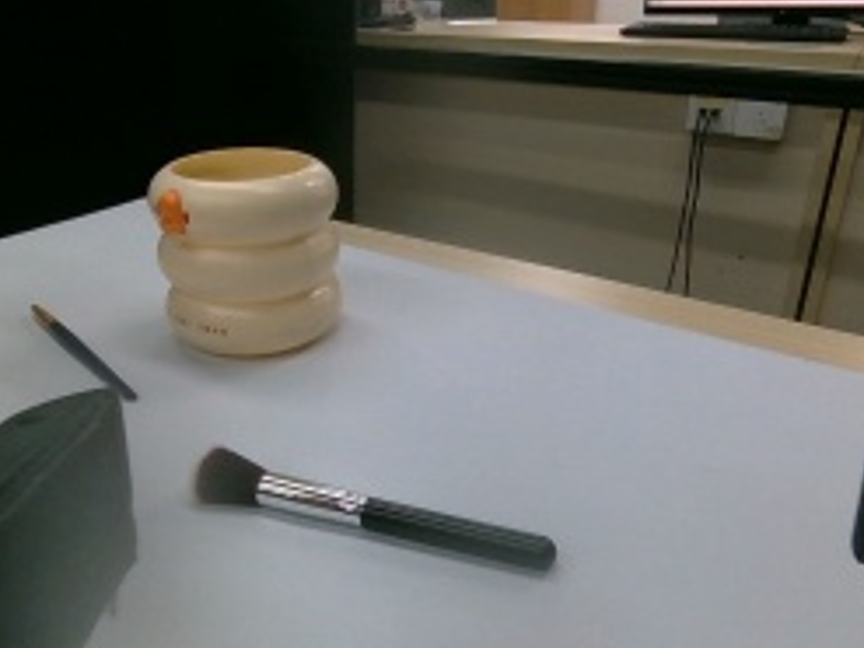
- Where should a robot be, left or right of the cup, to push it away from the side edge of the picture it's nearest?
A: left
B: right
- A: left
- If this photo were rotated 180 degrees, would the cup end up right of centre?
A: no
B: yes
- B: yes
